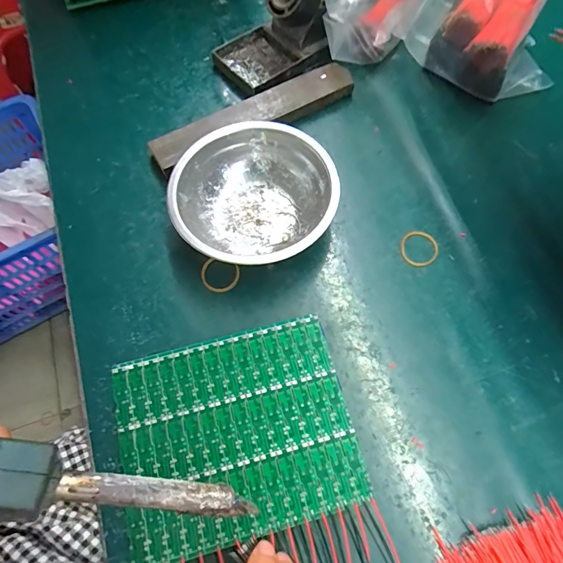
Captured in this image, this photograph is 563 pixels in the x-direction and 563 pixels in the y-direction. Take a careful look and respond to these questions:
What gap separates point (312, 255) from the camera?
1.058 ft

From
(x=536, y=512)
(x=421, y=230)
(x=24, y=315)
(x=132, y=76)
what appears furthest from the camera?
(x=24, y=315)

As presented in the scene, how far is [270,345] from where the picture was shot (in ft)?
0.927

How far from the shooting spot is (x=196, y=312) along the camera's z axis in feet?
1.007

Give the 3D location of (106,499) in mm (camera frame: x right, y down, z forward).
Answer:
(-78, 98, 178)

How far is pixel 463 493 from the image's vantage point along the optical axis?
0.846 feet

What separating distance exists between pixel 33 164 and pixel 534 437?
1.096 metres

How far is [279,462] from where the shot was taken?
0.253m

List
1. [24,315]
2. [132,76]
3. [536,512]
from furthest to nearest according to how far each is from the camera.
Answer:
[24,315], [132,76], [536,512]

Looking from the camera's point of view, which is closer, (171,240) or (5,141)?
(171,240)

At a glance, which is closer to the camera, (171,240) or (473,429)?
(473,429)

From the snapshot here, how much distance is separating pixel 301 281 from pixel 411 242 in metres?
0.097

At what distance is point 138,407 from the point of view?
267 mm

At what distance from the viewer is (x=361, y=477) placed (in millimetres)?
249

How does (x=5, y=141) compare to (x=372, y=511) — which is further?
(x=5, y=141)

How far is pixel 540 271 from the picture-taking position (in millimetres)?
314

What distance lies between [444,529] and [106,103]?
449mm

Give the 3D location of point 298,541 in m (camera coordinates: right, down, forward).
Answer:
(0.011, 0.165, 0.251)

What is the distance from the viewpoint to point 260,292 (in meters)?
0.314

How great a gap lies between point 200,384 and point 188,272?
0.093 m

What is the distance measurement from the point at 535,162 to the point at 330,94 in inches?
7.64

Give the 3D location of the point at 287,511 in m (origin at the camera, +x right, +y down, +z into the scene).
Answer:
(0.004, 0.141, 0.242)

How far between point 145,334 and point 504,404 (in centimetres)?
26.5
